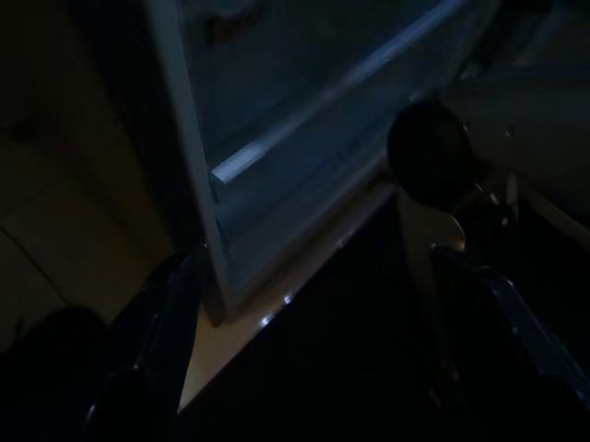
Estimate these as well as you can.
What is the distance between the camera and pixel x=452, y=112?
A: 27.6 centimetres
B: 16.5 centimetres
A: 27.6 centimetres
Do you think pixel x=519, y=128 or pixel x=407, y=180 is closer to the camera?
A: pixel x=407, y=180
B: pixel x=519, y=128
B: pixel x=519, y=128
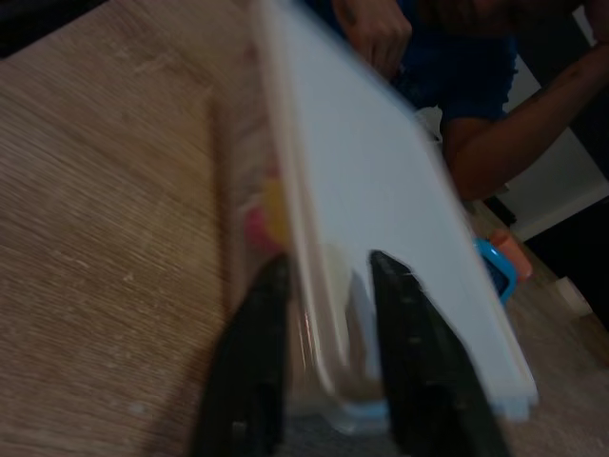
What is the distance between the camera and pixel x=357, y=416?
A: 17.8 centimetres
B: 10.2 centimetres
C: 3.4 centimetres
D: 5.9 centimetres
B: 10.2 centimetres
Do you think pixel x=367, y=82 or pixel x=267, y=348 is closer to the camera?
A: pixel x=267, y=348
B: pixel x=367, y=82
A: pixel x=267, y=348
